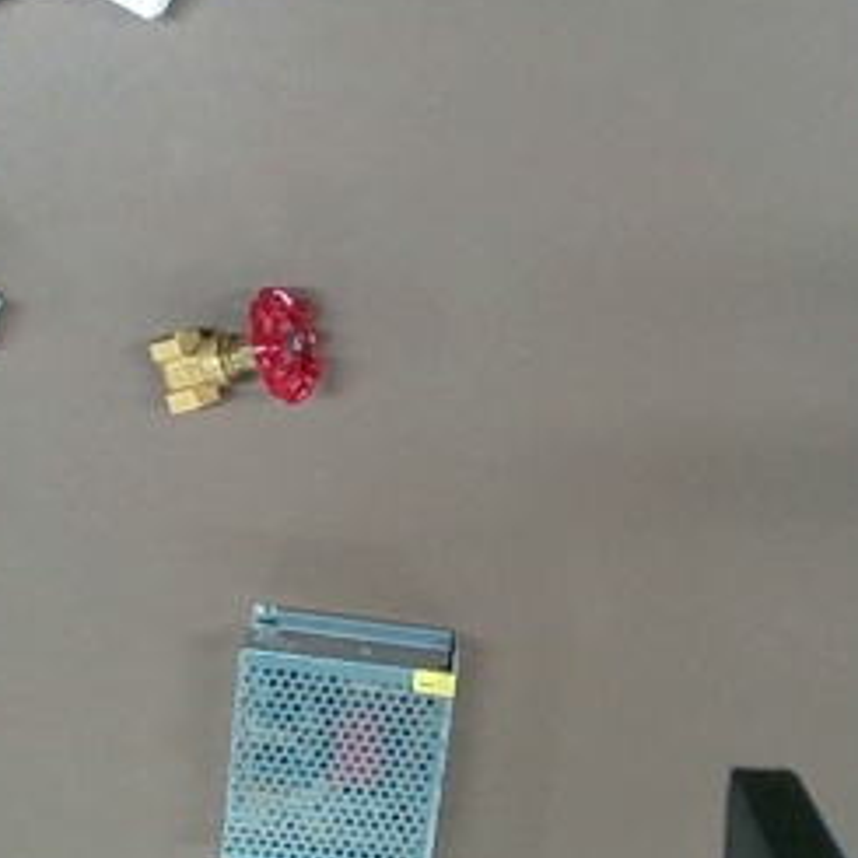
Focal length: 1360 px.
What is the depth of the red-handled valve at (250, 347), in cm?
61.8
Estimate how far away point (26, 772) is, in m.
0.671
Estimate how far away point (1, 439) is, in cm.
64.2
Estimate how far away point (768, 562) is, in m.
0.640
